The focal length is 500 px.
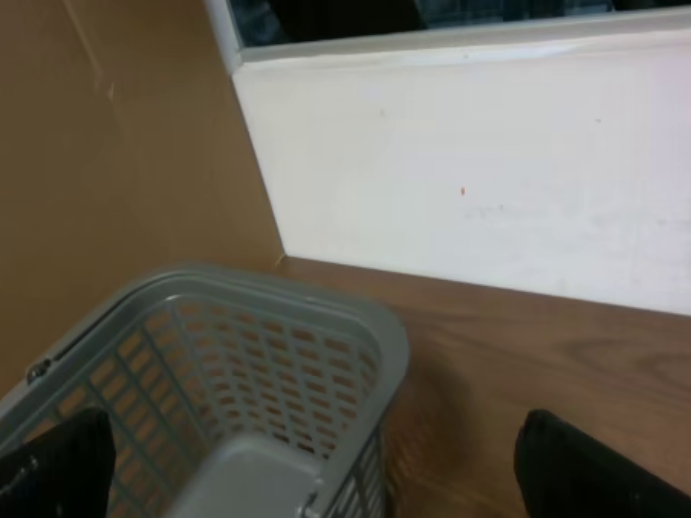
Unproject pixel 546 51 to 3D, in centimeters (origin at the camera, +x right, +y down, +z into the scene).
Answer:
(22.4, -23.4, 57.3)

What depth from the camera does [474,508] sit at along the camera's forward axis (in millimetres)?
535

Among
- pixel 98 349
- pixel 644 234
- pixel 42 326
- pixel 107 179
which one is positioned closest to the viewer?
pixel 98 349

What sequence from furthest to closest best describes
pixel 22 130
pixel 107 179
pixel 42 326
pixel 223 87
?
pixel 223 87 > pixel 107 179 > pixel 42 326 > pixel 22 130

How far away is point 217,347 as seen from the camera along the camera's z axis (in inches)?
20.62

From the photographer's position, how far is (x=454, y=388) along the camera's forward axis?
659 millimetres

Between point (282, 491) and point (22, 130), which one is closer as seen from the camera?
point (22, 130)

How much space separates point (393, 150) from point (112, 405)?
0.499m

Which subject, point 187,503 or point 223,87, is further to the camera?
point 223,87

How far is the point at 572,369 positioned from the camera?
0.654 metres

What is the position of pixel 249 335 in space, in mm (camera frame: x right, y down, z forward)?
(-98, 78, 499)

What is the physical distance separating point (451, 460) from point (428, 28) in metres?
0.539

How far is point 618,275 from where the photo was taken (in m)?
0.698

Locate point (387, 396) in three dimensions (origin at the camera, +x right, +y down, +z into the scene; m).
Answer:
(0.027, 0.090, 0.327)

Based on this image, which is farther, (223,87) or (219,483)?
(223,87)

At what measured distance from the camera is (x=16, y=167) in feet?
1.589

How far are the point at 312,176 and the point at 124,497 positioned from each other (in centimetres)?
53.5

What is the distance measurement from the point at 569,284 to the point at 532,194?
0.156m

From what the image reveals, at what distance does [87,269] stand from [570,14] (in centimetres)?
63.6

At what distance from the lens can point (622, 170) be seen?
61.4 centimetres

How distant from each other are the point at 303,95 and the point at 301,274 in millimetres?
324

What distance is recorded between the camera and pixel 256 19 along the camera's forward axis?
747 mm

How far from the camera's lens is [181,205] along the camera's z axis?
2.296 ft
